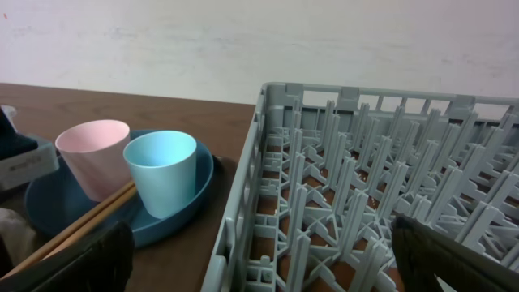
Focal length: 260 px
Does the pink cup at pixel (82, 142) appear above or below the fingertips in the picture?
Above
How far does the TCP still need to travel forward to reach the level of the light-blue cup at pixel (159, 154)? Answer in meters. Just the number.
0.208
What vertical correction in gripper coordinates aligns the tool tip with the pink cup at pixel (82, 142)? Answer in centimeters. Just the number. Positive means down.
5.7
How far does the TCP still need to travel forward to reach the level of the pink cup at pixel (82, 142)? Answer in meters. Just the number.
0.215
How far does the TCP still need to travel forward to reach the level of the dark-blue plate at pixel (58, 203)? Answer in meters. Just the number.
0.175
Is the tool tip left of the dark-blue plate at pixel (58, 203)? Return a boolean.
False
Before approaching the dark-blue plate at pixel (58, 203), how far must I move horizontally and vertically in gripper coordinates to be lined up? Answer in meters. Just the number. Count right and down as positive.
(-0.233, 0.117)
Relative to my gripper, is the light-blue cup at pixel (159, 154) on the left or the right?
left
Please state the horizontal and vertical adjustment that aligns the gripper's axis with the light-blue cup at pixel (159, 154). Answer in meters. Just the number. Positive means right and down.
(-0.118, 0.070)
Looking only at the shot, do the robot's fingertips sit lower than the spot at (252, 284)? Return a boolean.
False
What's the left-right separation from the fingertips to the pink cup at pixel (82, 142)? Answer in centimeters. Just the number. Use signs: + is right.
-21.3
